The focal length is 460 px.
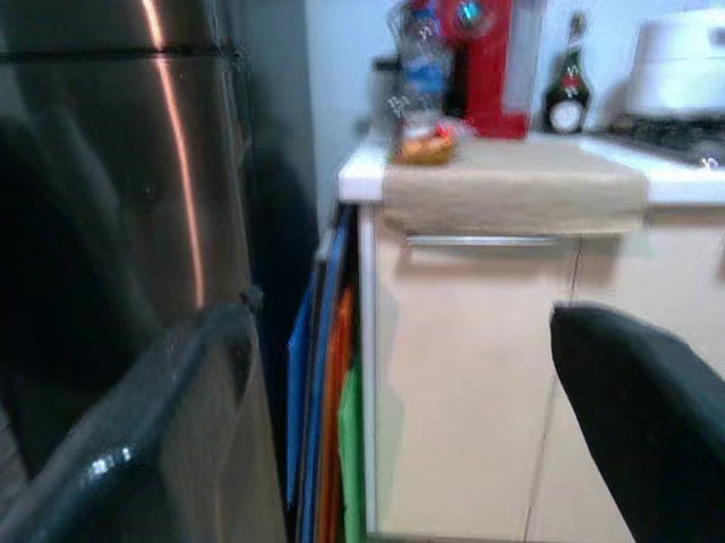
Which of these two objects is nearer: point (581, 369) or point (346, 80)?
point (581, 369)

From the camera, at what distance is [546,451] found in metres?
0.792

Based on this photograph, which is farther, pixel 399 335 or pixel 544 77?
pixel 544 77

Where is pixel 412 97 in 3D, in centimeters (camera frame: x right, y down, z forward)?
(7.2, -27.3, 71.0)

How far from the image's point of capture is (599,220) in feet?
1.962

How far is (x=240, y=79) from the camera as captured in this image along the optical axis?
1.974ft

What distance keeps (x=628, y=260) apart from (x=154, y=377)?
2.293 ft

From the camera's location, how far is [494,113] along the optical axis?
0.860m

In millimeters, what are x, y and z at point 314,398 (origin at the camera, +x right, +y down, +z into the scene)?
(-74, 178, 656)

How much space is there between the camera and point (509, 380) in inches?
28.83

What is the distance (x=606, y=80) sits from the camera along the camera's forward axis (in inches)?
36.91

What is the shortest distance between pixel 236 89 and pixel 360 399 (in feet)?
1.676

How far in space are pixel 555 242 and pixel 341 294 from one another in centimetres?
30.8

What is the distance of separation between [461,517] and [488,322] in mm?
435

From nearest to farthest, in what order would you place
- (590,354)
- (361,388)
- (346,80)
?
(590,354) → (361,388) → (346,80)

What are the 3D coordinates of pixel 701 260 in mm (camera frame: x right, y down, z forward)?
(467, -19, 634)

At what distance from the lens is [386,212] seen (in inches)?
23.98

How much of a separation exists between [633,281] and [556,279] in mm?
109

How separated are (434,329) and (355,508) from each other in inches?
14.90

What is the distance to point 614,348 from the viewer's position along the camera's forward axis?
0.258ft

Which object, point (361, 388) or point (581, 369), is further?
point (361, 388)

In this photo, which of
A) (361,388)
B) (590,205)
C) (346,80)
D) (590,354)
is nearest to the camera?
(590,354)

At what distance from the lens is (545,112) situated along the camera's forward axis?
0.971 m
